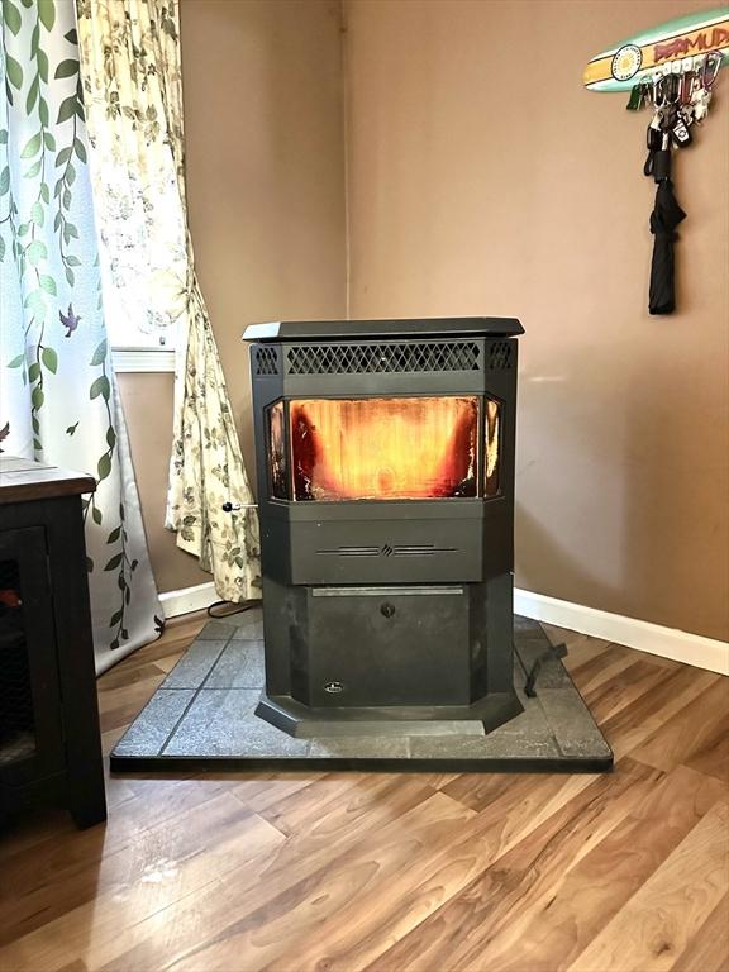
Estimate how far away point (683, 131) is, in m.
1.734
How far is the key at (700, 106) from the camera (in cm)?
170.5
